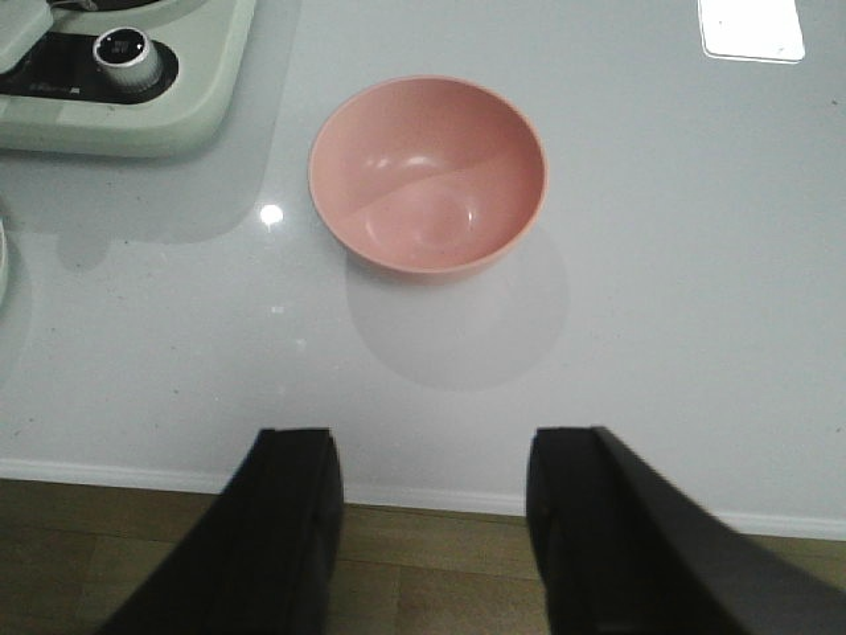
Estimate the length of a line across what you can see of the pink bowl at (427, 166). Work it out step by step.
Actual size: about 13.5 cm
Edges: (309, 176), (545, 176)
Size in the image = 545 - 309 = 236 px
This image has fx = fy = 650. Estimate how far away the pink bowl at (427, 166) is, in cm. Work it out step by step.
Distance from the camera = focal length * actual size / size in the image = 650 * 13.5 / 236 = 37.2 cm
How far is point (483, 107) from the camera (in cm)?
39.3
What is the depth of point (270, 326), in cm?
39.0
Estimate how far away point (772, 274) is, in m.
0.41
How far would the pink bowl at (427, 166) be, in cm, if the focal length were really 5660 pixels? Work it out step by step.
Distance from the camera = focal length * actual size / size in the image = 5660 * 13.5 / 236 = 323.8 cm
